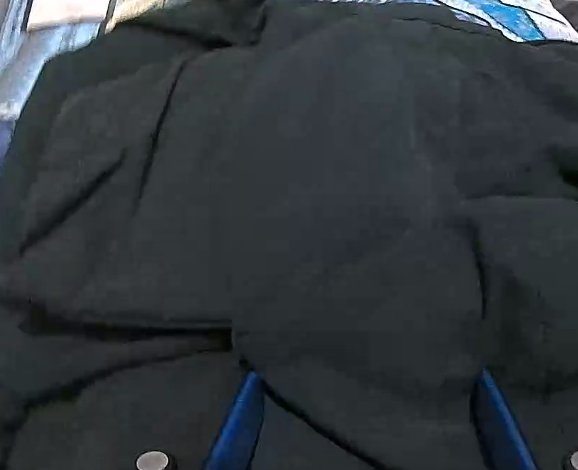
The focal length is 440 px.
- depth to the surface at (203, 363) (centimeters): 12.6
- the surface at (527, 448) range from camera (centimeters): 7.2
- the surface at (527, 448) / the surface at (324, 353) distance (centimeters): 5.9
- viewer distance to the surface at (183, 0) (centimeters): 36.7
- the surface at (84, 148) to the surface at (183, 0) straight line (centimeters): 26.6
- distance from the surface at (499, 434) to the surface at (570, 311) (centimeters): 4.5
- the surface at (84, 148) camera distance (centimeters): 17.4
- camera depth of the surface at (324, 353) (centimeters): 11.5
